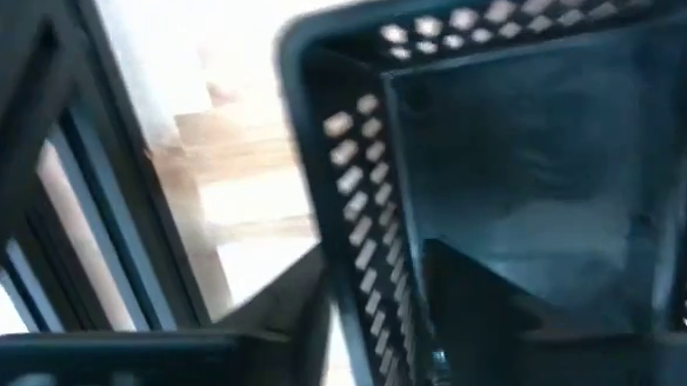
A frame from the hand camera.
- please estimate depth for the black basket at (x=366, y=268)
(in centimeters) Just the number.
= 9.8
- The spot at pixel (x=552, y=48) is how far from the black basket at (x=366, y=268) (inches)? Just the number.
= 3.3
